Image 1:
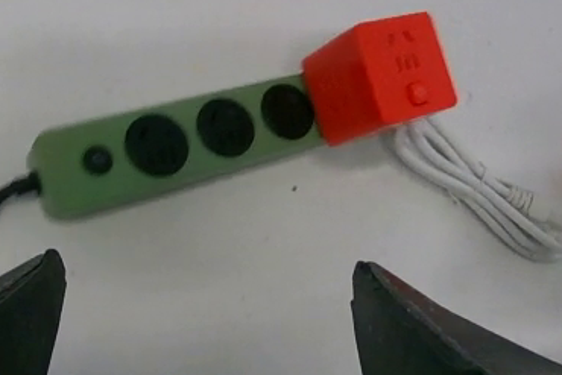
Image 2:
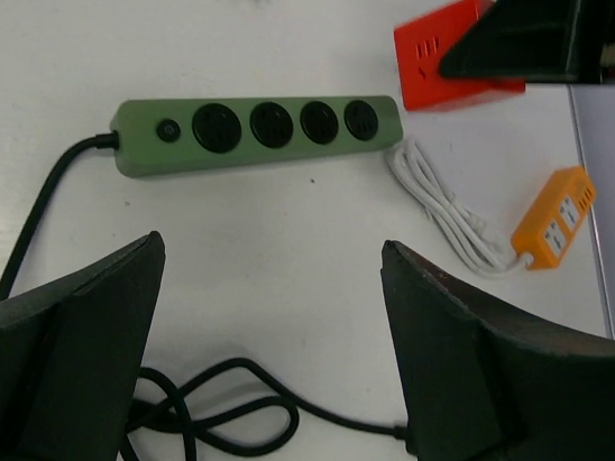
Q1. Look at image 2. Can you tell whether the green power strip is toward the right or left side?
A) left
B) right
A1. A) left

